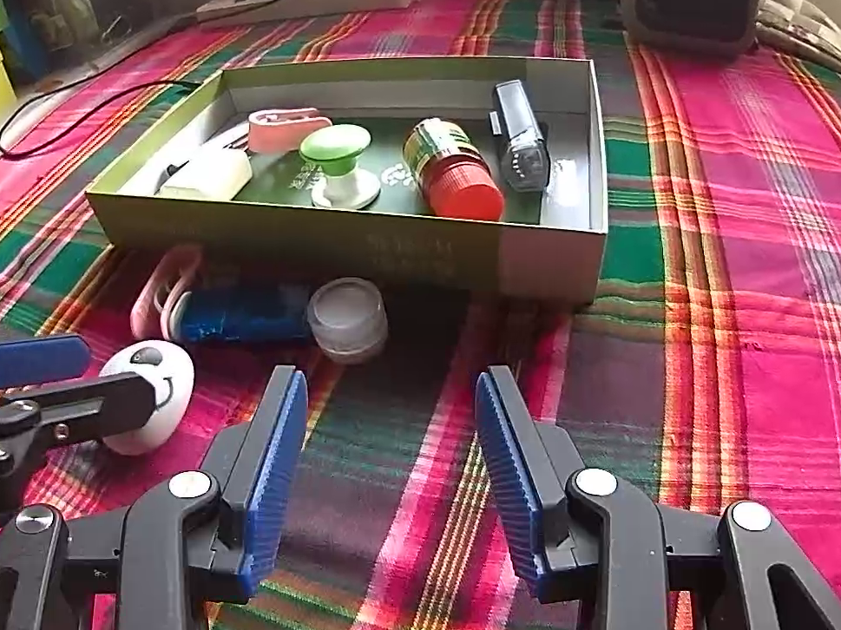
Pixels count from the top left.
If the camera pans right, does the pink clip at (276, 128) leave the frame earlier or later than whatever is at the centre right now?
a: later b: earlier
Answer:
b: earlier
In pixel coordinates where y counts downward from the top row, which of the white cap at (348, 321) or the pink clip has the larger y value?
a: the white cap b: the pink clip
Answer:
a: the white cap
